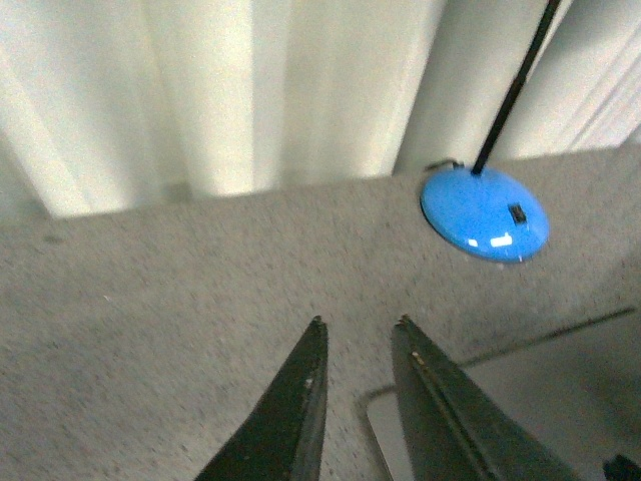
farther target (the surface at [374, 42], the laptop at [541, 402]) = The surface at [374, 42]
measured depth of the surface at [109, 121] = 0.321 m
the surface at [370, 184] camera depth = 0.444 m
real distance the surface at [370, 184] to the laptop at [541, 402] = 0.261 m
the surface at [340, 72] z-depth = 0.360 m
